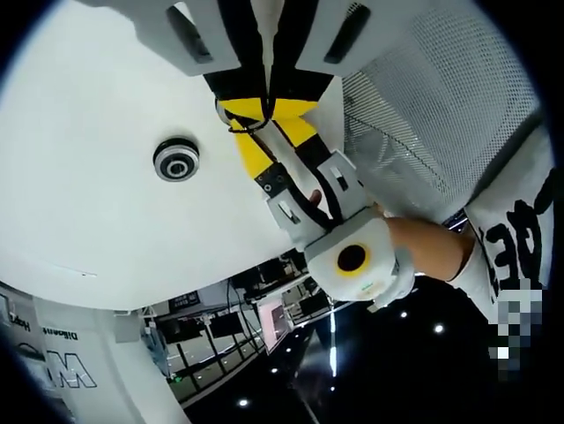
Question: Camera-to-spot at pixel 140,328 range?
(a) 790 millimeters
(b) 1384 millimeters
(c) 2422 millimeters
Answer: (b)

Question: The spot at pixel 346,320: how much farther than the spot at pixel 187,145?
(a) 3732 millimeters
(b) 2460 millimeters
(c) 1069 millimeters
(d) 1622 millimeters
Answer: (a)

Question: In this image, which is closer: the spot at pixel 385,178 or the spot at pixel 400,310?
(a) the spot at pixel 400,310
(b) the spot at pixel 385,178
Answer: (b)

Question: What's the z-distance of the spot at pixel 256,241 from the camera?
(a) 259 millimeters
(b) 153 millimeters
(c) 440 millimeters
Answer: (c)

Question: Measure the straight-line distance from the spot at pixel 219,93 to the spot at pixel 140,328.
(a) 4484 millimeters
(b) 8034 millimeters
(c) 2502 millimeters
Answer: (c)

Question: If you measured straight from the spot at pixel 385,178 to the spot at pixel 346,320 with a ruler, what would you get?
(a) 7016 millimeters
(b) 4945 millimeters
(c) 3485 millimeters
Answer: (b)

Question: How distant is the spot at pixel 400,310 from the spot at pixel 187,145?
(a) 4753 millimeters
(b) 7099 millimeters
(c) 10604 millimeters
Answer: (a)

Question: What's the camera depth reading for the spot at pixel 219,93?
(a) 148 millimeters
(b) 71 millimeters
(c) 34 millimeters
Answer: (b)

